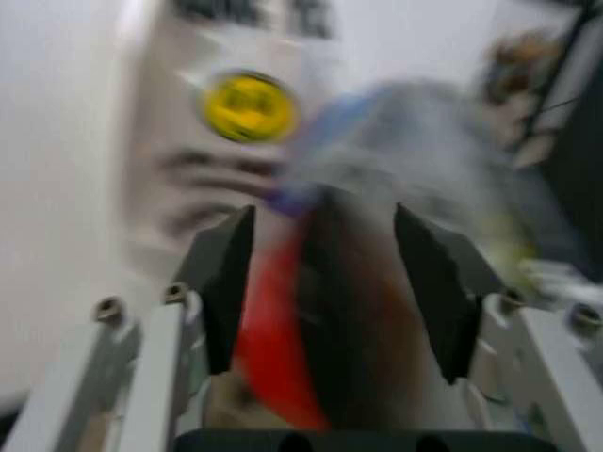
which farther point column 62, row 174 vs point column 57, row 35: point column 62, row 174
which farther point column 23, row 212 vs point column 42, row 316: point column 42, row 316
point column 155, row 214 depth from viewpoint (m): 0.396
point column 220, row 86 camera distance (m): 0.362
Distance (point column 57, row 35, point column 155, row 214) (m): 0.172
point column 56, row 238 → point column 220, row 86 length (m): 0.237
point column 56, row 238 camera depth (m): 0.355
